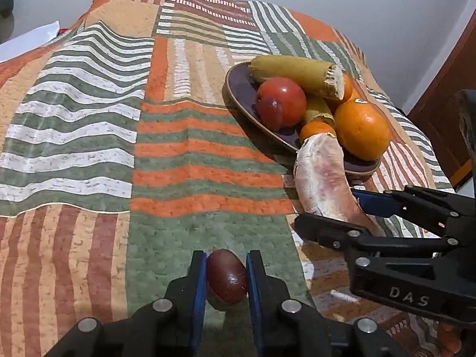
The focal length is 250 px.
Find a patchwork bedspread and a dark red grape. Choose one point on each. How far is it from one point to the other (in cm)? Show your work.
Patchwork bedspread: at (74, 161), depth ≈ 15.3 cm
Dark red grape: at (227, 275), depth ≈ 11.1 cm
Gap in the image plane ≈ 12.6 cm
Depth gap = 15.3 - 11.1 = 4.2 cm
Total distance = √(gap in the image plane² + depth gap²) = √(12.6² + 4.2²) = 13.3 cm
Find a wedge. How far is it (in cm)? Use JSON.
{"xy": [321, 181], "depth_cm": 17.0}
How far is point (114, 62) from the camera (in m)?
0.234
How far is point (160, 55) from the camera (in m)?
0.264
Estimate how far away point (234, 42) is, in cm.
36.6
